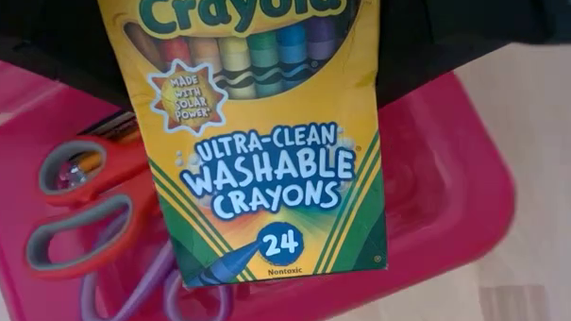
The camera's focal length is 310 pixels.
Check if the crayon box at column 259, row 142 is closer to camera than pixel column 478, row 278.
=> yes
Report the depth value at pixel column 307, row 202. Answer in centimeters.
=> 9.4
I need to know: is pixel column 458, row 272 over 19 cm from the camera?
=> no
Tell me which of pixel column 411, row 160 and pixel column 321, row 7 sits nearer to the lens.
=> pixel column 321, row 7
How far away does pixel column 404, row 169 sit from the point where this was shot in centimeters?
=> 14.5
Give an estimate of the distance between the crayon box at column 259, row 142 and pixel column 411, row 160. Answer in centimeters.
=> 8.7
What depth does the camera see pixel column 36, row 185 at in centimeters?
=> 15.6
